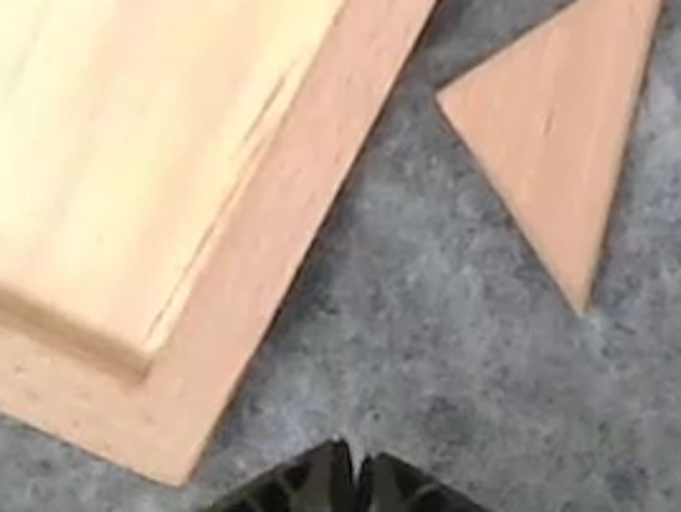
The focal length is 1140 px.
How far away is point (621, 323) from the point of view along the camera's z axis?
0.501 ft

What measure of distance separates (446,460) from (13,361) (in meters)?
0.057

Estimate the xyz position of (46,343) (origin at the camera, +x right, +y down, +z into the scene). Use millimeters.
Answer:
(-36, 11, 145)

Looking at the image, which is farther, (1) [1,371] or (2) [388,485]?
(1) [1,371]

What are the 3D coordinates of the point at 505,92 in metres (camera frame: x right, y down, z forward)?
(0.020, -0.020, 0.141)

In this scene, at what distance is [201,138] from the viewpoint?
0.474ft

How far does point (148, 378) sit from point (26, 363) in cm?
1.5

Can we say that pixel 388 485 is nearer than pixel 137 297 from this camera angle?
Yes

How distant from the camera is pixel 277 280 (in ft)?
0.481

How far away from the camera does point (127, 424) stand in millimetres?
146

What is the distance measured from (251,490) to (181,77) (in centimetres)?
5.3

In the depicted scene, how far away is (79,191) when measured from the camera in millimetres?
144

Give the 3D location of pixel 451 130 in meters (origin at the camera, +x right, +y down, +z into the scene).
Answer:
(0.014, -0.016, 0.148)

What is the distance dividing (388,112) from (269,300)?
2.9cm

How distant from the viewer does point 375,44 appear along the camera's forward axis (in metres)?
0.144

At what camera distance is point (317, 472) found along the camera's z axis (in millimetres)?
125

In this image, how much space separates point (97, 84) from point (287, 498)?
0.056 m

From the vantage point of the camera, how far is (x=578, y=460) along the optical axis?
0.154m

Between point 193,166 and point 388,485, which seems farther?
point 193,166

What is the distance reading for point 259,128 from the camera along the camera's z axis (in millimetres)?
145
